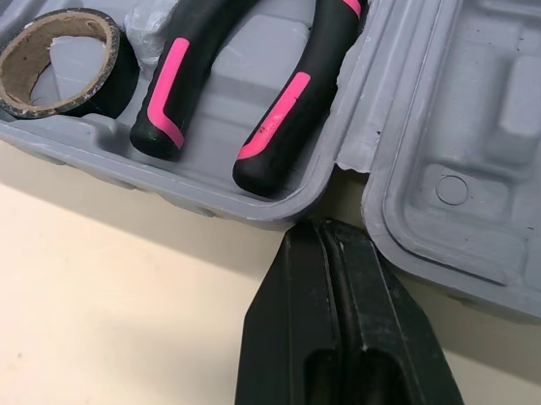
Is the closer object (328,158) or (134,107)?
(328,158)

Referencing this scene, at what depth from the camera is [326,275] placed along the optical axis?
7.4 centimetres

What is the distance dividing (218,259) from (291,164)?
0.033m

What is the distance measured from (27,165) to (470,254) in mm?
132

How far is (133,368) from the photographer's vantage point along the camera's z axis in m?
0.099

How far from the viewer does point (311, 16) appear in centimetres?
11.7

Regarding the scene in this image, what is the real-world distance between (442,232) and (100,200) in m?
0.096

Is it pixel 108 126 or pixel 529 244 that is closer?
pixel 529 244

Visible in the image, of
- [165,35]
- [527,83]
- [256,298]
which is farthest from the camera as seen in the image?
[165,35]

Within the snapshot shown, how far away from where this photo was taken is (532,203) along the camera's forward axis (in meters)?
0.087

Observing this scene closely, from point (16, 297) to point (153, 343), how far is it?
4.5cm

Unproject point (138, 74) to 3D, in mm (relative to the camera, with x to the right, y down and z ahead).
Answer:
(-42, -41, 123)

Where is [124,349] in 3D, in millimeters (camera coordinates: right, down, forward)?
(-38, 38, 101)

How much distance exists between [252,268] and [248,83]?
0.054 meters

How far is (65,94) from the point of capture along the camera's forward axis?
120 mm

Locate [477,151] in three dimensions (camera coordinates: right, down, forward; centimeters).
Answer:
(5.1, -1.3, 9.2)

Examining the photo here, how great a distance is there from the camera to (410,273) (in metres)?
0.073

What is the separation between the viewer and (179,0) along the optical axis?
117 mm

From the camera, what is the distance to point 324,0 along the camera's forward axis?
0.105 meters

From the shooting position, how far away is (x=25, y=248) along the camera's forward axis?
0.383 feet

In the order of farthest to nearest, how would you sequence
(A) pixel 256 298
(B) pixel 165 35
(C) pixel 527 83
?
(B) pixel 165 35 > (C) pixel 527 83 > (A) pixel 256 298

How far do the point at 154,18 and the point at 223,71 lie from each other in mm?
26
